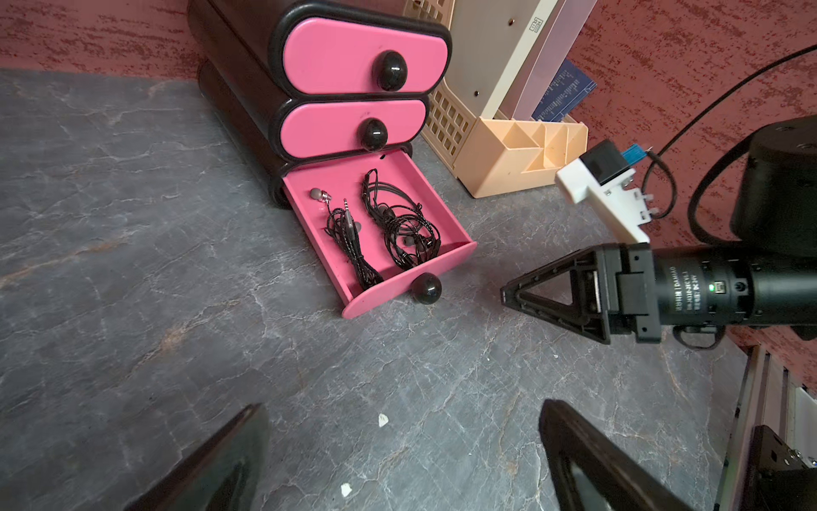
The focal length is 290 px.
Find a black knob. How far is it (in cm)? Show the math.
Pixel: (389, 64)
Edges: (374, 74), (406, 67)
Span in pixels = √((406 − 374)² + (74 − 67)²) = 33 px
True span ≈ 2.8 cm
Distance from the camera = focal length × true span ÷ span in pixels = 290 × 2.8 ÷ 33 = 24.6 cm
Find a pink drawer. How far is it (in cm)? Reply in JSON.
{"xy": [336, 176], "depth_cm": 35.8}
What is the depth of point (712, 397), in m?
0.386
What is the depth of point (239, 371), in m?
0.216
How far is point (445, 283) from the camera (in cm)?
34.2
